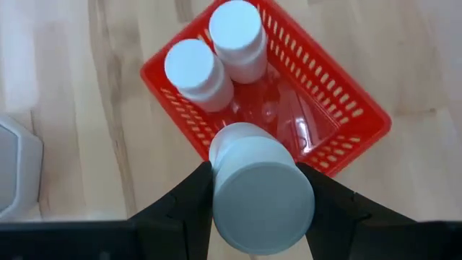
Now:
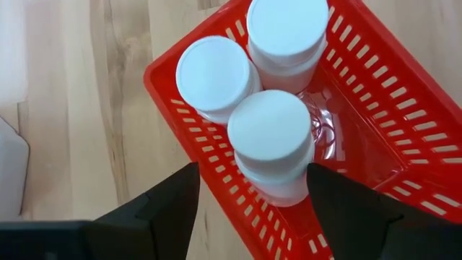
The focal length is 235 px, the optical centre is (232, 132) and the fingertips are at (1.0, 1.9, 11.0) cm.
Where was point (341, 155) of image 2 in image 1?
[291, 123]
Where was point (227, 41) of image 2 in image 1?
[197, 42]
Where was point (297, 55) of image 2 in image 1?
[244, 48]
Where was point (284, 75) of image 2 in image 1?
[240, 64]
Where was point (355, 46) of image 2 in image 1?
[290, 41]
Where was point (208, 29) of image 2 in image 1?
[185, 34]
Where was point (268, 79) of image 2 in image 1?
[231, 69]
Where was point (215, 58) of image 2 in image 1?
[190, 54]
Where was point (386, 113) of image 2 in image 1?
[318, 87]
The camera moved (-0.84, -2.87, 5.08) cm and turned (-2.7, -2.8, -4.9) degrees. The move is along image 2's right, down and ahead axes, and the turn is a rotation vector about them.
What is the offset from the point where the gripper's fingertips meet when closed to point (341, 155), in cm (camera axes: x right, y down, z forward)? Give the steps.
Match in image 1: (291, 123)
Lens distortion: small
With the camera's turn undone = (291, 123) rotated by (2.7, 2.8, 4.9) degrees = (305, 117)
Disparity in y = 117 - 155 = -38 px
Pixels from centre = 117 - 132 = -15 px
Depth = (focal length · move down - pixels from centre · move ahead) / disparity = (235 · (-2.87) - (-15) · 5.08) / (-38) = (-674.45 - (-76.2)) / (-38) = -598.25 / (-38) = 15.7 cm
Right of the camera = (x - centre x) · depth / focal length = (341 - 232) · 15.7 / 235 = 7.3 cm
Down from the camera = (y - centre y) · depth / focal length = (155 - 132) · 15.7 / 235 = 1.5 cm
From the fingertips = (right, down, depth) - fingertips = (7.3, 1.5, 15.7) - (1.0, 1.9, 11.0) = (6.3, -0.4, 4.7) cm
Would closing now pinch that exact spot? no
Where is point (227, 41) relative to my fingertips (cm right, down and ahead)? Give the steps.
Match in image 1: (197, 42)
Lens distortion: small
With the camera's turn undone = (197, 42) rotated by (2.7, 2.8, 4.9) degrees = (216, 27)
Disparity in y = 27 - 41 = -14 px
Pixels from centre = 27 - 132 = -105 px
Depth = (focal length · move down - pixels from centre · move ahead) / disparity = (235 · (-2.87) - (-105) · 5.08) / (-14) = (-674.45 - (-533.4)) / (-14) = -141.05 / (-14) = 10.1 cm
Right of the camera = (x - centre x) · depth / focal length = (227 - 232) · 10.1 / 235 = -0.2 cm
Down from the camera = (y - centre y) · depth / focal length = (41 - 132) · 10.1 / 235 = -3.9 cm
From the fingertips = (right, down, depth) - fingertips = (-0.2, -3.9, 10.1) - (1.0, 1.9, 11.0) = (-1.2, -5.8, -0.9) cm
Would closing now pinch that exact spot? no
